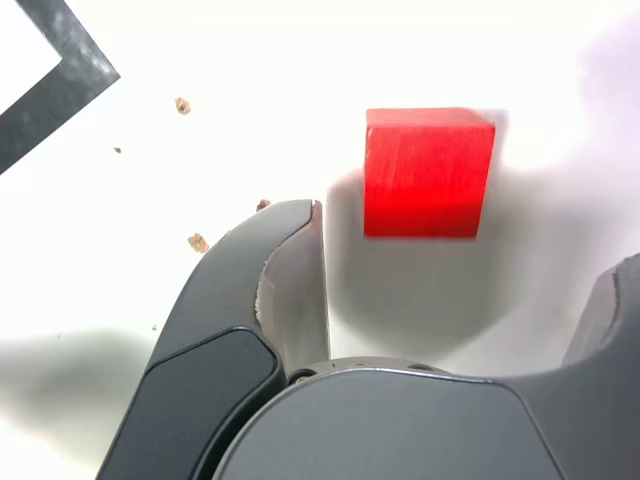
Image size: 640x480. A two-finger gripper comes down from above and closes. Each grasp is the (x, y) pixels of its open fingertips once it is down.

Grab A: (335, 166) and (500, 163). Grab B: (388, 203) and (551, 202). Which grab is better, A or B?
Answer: A

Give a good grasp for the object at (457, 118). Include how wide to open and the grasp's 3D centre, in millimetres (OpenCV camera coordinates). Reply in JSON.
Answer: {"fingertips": [[335, 167], [501, 169]], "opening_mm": 66, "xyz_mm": [41, -29, 158]}

